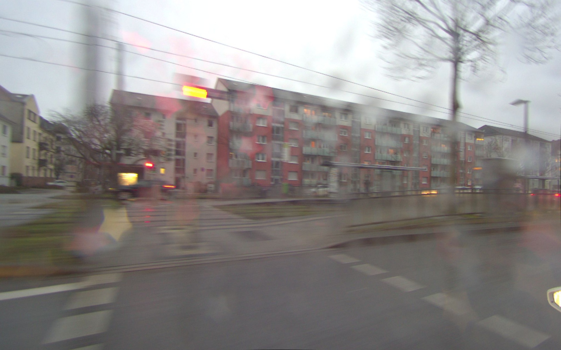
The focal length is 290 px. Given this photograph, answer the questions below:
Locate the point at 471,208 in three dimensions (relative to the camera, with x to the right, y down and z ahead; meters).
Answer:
(6.47, 1.05, 9.88)

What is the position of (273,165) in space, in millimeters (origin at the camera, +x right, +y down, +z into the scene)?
(-1525, -1722, 45446)

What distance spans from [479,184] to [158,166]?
40.9 meters

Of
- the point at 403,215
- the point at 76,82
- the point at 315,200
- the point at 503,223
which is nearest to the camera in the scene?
the point at 76,82

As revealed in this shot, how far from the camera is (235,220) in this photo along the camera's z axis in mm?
9171

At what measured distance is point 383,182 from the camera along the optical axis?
81.6 feet

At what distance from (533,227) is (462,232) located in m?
3.65

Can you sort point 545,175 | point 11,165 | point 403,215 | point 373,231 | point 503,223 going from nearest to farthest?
point 373,231
point 403,215
point 503,223
point 545,175
point 11,165

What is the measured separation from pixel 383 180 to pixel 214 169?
29.4m

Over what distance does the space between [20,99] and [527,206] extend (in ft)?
231

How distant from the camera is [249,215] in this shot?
10.7 m

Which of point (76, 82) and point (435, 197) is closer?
point (76, 82)

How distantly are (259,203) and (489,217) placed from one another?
34.5ft

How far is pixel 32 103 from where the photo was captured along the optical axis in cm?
5528

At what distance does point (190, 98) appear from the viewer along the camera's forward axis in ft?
18.6

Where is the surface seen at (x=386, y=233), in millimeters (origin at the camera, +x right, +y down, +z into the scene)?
(2635, 1391, 7333)

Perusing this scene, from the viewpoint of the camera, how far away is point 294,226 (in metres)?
8.06

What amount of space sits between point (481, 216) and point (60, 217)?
44.6 feet

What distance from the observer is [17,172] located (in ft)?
161

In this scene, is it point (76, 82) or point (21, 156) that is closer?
point (76, 82)

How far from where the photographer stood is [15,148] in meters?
50.3

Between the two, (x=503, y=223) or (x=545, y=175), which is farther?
(x=545, y=175)

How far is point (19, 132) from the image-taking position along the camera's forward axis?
50.5 m
